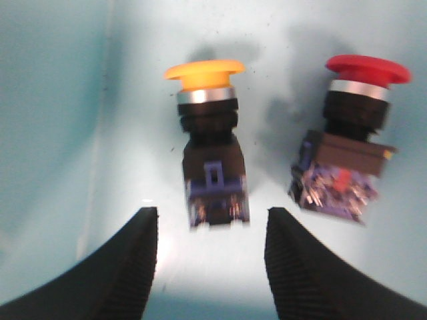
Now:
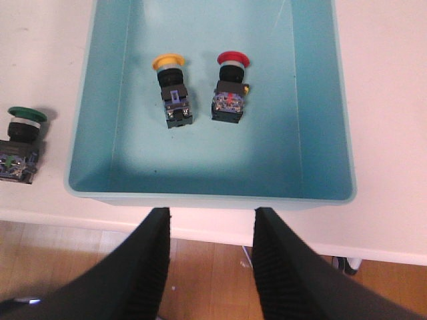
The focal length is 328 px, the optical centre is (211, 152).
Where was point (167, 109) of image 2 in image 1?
[195, 202]
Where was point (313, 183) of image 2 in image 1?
out of view
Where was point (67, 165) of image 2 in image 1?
out of view
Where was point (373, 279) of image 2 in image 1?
hidden
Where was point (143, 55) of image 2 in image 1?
[156, 25]
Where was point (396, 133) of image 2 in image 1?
out of view
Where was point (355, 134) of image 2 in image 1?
out of view
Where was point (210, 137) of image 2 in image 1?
hidden
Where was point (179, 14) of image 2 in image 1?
out of view
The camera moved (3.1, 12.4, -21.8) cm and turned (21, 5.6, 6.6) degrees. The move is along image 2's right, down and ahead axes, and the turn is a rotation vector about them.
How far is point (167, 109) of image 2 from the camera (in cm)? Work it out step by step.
In image 1: (195, 202)
Lens distortion: small
With the camera's turn undone = (195, 202) rotated by (-21, -5.6, -6.6) degrees = (172, 344)
Parallax in y = 344 − 109 = 235 px
Pixels from centre = 344 − 152 = 192 px
Depth = (focal length × move down − pixels from centre × move ahead) / parallax = (328 × 12.4 − 192 × (-21.8)) / 235 = (4067.2 − (-4185.6)) / 235 = 8252.8 / 235 = 35.1 cm
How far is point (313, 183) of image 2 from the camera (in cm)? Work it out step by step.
In image 1: out of view, so can't triangulate
Estimated depth ≈ 34.6 cm
